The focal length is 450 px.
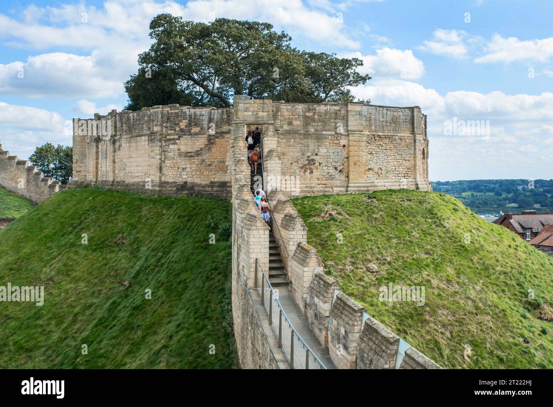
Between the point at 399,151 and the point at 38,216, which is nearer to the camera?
the point at 399,151

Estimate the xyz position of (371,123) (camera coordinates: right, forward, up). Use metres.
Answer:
(5.61, 26.16, 4.67)

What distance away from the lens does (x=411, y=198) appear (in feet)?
84.2

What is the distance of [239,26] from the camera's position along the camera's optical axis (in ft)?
128

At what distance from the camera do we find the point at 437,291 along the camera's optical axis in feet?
63.0

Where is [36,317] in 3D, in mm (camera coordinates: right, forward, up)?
(-12083, 22453, -5747)

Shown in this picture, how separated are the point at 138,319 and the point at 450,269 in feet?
46.5

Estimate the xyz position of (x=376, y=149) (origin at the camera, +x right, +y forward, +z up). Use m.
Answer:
(5.91, 26.38, 3.22)

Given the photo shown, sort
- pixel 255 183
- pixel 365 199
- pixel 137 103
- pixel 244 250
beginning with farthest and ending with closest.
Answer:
pixel 137 103, pixel 365 199, pixel 255 183, pixel 244 250

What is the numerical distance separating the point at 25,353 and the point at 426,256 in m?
18.9

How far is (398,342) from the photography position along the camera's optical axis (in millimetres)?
7668

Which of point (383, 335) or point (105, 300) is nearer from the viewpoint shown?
point (383, 335)

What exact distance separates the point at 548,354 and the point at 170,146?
22047 millimetres

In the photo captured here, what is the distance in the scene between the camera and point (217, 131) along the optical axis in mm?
26266

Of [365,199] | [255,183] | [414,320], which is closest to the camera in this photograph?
[414,320]

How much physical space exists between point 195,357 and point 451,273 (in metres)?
12.3

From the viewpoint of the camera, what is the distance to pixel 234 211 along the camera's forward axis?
1730 centimetres

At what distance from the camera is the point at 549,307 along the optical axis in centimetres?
2067

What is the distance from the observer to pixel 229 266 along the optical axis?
65.1 ft

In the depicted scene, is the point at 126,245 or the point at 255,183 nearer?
the point at 255,183

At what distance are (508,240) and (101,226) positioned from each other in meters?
24.7

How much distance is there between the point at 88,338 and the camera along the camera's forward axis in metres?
19.3

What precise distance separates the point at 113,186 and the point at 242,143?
49.1 ft
